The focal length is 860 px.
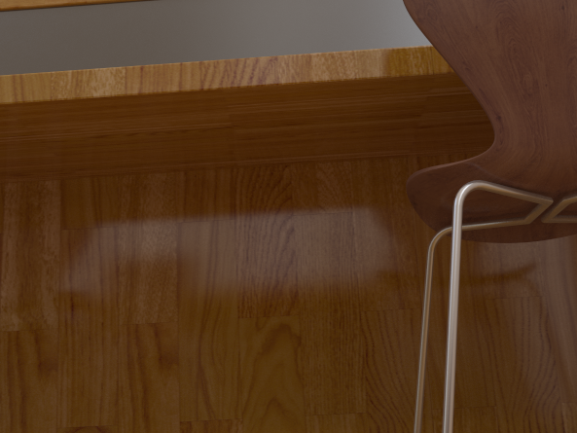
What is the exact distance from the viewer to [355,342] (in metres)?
1.66

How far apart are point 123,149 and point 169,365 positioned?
424mm

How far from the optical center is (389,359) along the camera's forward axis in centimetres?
165

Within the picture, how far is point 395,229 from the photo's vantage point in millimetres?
1705

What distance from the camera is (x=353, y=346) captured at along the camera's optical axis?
5.45ft

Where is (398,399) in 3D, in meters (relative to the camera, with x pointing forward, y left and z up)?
(1.64, -0.20, -0.34)

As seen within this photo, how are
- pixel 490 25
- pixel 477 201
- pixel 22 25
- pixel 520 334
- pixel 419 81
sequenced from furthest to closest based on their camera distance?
pixel 22 25, pixel 520 334, pixel 419 81, pixel 477 201, pixel 490 25

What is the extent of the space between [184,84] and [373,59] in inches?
11.4

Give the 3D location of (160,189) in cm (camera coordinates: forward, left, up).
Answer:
(174, 26, 6)

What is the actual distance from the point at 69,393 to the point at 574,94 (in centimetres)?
108

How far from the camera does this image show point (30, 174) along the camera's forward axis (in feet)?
5.59

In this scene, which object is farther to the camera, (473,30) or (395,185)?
(395,185)

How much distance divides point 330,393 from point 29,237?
0.67m

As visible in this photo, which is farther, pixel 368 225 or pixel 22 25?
pixel 22 25

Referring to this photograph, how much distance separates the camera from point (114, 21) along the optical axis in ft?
6.15

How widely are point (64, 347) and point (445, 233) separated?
2.56ft

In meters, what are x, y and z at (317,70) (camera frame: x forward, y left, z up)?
(1.30, -0.04, 0.22)

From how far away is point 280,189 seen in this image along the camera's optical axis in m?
1.73

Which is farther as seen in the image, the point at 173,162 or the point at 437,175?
the point at 173,162

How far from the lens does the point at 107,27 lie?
6.14ft

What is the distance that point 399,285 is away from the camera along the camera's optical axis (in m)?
1.68

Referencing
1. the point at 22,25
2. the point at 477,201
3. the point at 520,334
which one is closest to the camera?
the point at 477,201

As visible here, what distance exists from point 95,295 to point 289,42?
0.67 metres
